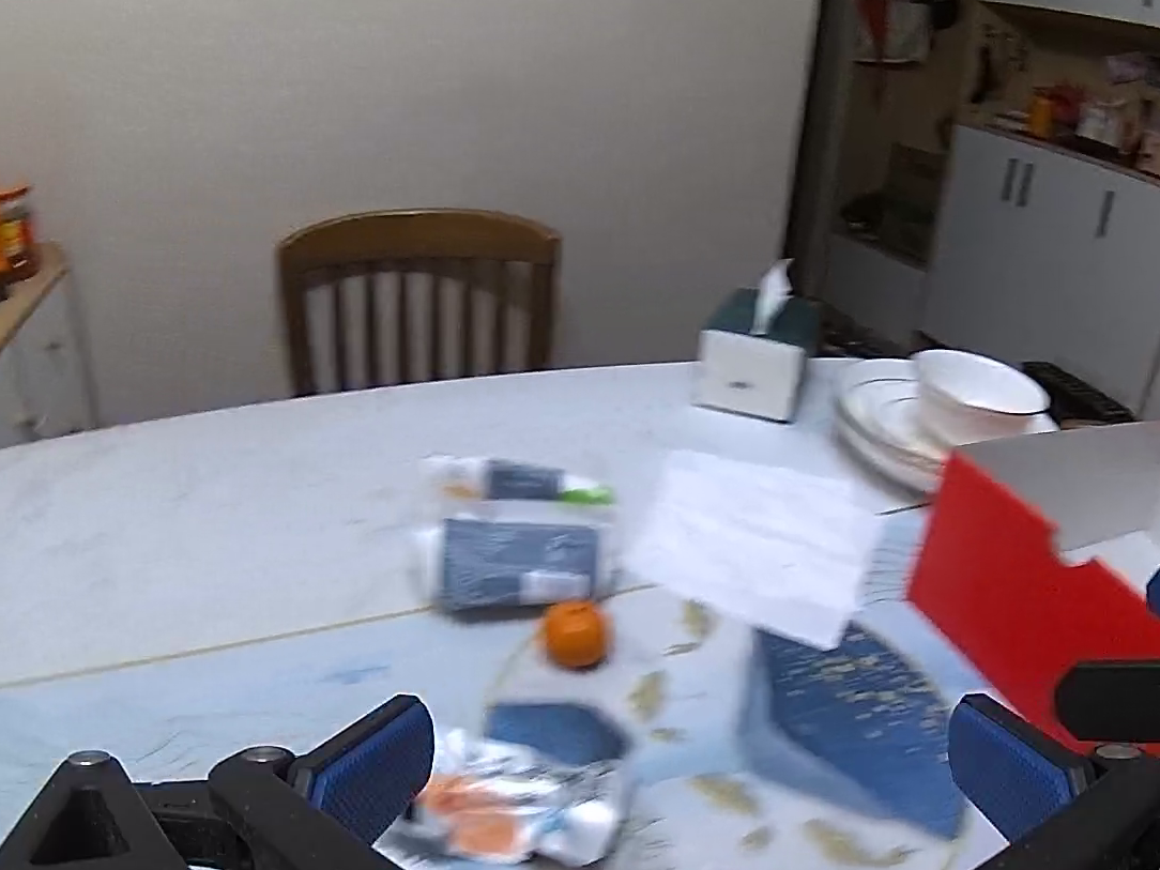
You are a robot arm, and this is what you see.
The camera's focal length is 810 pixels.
Query: the orange at (x=573, y=630) how wide
Result: 35 mm
Query: Along the viewing direction, how far away is the orange at (x=573, y=630)?
Result: 409 mm
Query: If you stretched a string from the orange at (x=573, y=630) straight to the tissue box at (x=751, y=375), how long would it be?
Result: 347 mm
